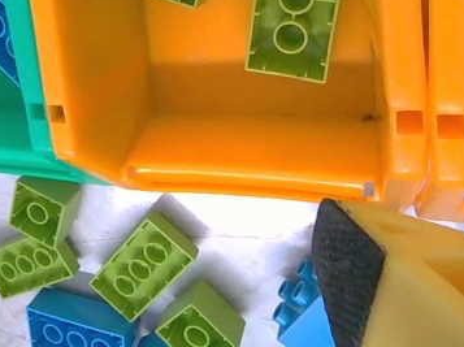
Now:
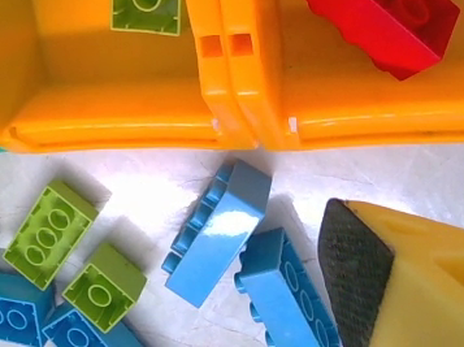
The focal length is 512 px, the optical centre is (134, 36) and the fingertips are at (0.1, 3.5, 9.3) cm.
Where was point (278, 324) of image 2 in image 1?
out of view
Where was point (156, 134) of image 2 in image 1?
[294, 188]
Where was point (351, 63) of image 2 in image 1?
out of view
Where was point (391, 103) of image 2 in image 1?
out of view
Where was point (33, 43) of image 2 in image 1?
[146, 72]
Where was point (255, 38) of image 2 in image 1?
out of view
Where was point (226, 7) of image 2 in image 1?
[437, 82]
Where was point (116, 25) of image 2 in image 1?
[251, 65]
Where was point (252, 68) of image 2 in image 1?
[462, 153]
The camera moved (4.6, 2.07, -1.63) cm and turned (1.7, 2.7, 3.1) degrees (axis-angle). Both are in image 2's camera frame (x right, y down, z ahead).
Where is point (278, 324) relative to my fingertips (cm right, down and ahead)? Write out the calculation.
Same point in image 1: out of view, so can't triangulate
Depth ≈ 22.6 cm
Right of the camera ≈ 6.5 cm
Down from the camera ≈ 12.8 cm
From the fingertips = (right, down, depth) − fingertips = (6.5, 12.8, 22.6) − (0.1, 3.5, 9.3) = (6.4, 9.3, 13.3) cm
If I closed now, would that point be between the fingertips? no
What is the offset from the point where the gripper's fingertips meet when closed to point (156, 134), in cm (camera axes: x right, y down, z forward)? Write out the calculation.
Same point in image 1: (294, 188)
Lens distortion: small
Without the rotation = (294, 188) rotated by (-1.7, -2.7, -3.1) degrees = (278, 194)
Parallax in x = 278 − 156 = 122 px
Pixels from centre = 278 − 134 = 144 px
Depth = (focal length × move right − pixels from centre × move ahead) / parallax = (512 × 4.6 − 144 × (-1.63)) / 122 = (2355.2 − (-234.72)) / 122 = 2589.92 / 122 = 21.2 cm
Right of the camera = (x − centre x) × depth / focal length = (156 − 134) × 21.2 / 512 = 0.9 cm
Down from the camera = (y − centre y) × depth / focal length = (134 − 36) × 21.2 / 512 = 4.1 cm
From the fingertips = (right, down, depth) − fingertips = (0.9, 4.1, 21.2) − (0.1, 3.5, 9.3) = (0.8, 0.6, 11.9) cm
If I closed now, would that point be between the fingertips? no
